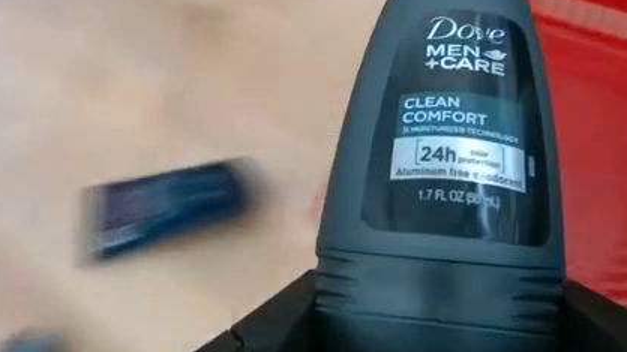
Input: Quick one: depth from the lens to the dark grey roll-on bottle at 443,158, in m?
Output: I'd say 0.082 m.
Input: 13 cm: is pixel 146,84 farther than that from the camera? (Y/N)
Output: Y.
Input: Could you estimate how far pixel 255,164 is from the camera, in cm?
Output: About 26.3 cm from the camera.
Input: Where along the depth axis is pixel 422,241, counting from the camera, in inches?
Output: 3.1 in, roughly.
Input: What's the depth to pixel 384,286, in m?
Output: Approximately 0.078 m.
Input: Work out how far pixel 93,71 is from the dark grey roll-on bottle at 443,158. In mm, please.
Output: Around 304 mm, point to point.
